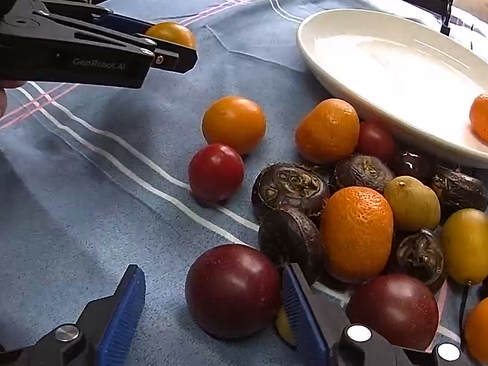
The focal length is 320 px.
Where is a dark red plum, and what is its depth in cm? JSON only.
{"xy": [232, 290], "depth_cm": 11.3}
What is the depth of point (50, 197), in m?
0.173
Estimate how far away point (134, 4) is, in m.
0.407
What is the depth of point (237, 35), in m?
0.321
